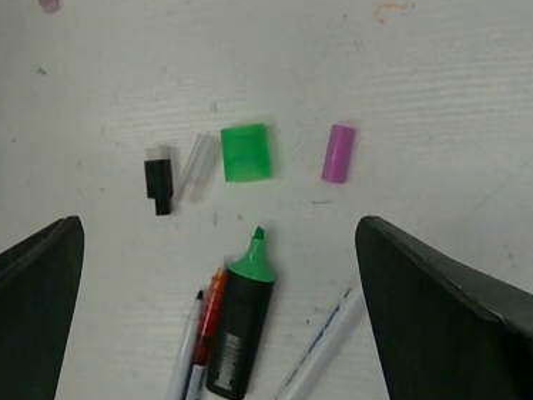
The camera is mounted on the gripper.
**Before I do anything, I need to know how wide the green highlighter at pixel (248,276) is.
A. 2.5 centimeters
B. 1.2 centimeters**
A. 2.5 centimeters

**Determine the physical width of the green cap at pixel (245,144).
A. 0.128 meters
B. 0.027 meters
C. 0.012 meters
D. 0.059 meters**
B. 0.027 meters

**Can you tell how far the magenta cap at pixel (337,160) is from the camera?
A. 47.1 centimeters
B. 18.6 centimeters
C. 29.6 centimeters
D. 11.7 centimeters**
C. 29.6 centimeters

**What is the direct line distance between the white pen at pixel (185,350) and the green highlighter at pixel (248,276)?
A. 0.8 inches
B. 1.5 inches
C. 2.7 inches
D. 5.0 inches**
C. 2.7 inches

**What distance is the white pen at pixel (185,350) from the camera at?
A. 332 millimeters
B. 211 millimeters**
A. 332 millimeters

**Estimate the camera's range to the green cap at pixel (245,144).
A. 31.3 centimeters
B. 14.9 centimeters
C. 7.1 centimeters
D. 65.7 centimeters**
A. 31.3 centimeters

